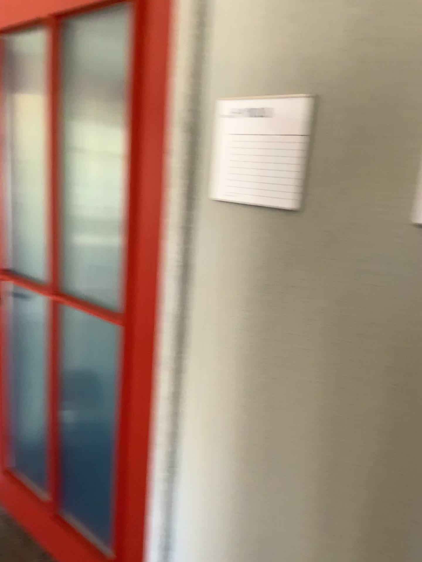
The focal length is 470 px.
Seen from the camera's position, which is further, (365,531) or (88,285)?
(88,285)

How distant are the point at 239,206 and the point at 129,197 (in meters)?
0.33

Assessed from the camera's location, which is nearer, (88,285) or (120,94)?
(88,285)

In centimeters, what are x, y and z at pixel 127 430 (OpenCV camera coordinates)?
(-26, 48, 144)

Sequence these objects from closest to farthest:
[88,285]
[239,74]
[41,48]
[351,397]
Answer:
[351,397], [239,74], [88,285], [41,48]

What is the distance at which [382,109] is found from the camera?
2.59 feet

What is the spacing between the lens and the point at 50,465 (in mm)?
1838

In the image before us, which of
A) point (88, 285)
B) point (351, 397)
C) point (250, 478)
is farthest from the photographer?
point (88, 285)

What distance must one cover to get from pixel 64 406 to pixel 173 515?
0.68m

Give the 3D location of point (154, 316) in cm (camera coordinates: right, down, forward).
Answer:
(-15, 11, 128)

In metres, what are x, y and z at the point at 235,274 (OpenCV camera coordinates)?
(0.05, 0.00, 1.02)

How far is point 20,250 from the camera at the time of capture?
1.99 m

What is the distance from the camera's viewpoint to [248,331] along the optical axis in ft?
3.35

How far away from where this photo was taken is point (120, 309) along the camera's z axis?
53.1 inches

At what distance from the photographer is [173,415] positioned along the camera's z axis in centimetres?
118

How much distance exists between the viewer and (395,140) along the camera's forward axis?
784 millimetres

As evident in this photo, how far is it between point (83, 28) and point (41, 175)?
3.34 feet

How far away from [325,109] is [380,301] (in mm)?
360

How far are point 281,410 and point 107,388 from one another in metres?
0.77

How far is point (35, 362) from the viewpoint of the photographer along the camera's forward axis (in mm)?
2199

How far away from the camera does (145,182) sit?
121cm

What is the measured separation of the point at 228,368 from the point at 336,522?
0.38 m

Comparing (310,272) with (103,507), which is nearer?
(310,272)
